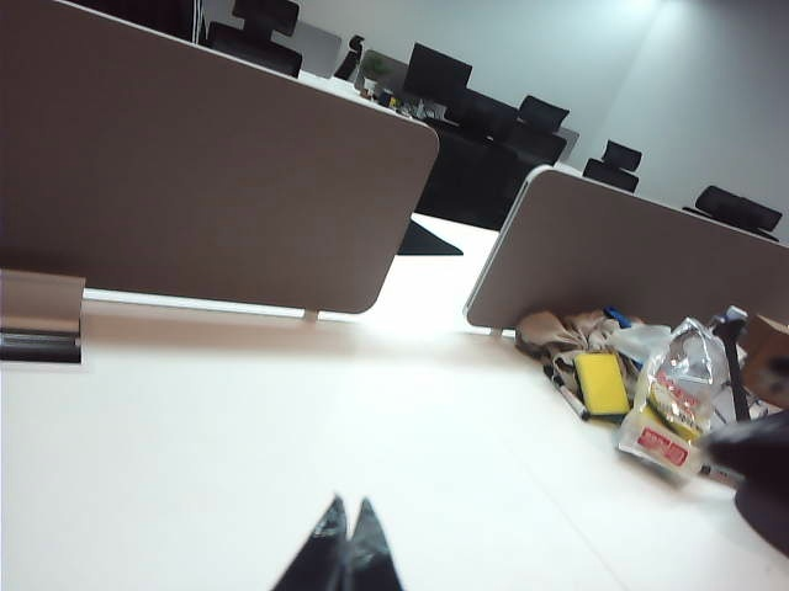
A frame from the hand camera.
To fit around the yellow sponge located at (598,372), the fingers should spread 7.3 cm.
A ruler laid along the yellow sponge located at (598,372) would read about 10.7 cm.
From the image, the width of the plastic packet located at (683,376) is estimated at 13.0 cm.
